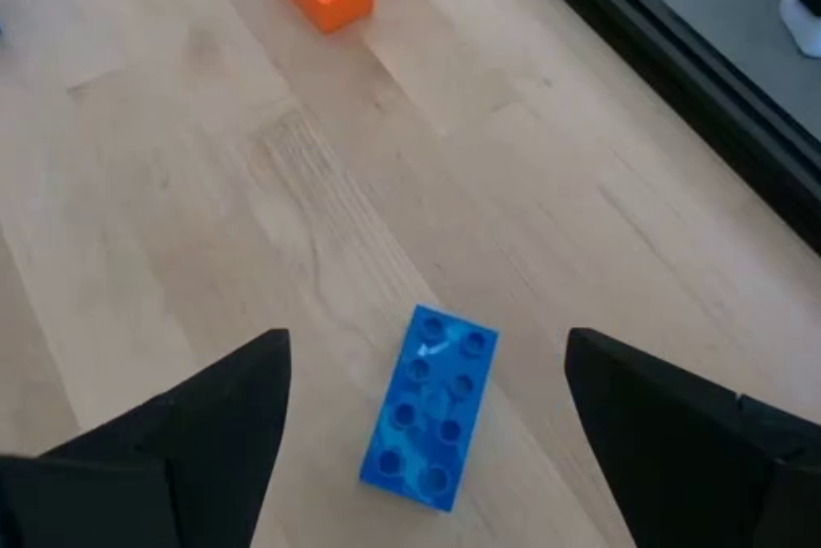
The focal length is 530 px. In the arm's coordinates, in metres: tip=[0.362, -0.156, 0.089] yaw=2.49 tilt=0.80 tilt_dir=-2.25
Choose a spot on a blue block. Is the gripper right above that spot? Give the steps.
Blue block: at (428, 402)
Spot straight below the gripper: (404, 409)
Offset right in the picture ≈ 0.008 m
Offset up in the picture ≈ 0.002 m
Picture right, in the arm's axes = (cos(yaw), sin(yaw)) = (cos(2.49), sin(2.49)) = (-0.795, 0.606)
Picture up, in the arm's axes = (-sin(yaw), cos(yaw)) = (-0.606, -0.795)
Move = offset right × picture right + offset up × picture up = 0.008 × (-0.795, 0.606) + 0.002 × (-0.606, -0.795) = (-0.008, 0.003) m
Goal = tip + move = (0.362, -0.156) + (-0.008, 0.003) = (0.354, -0.153) m
Distance to move = √((-0.008)² + 0.003²) = 0.009 m
Lined up (within 0.02 m)? 0.009 < 0.02, so yes
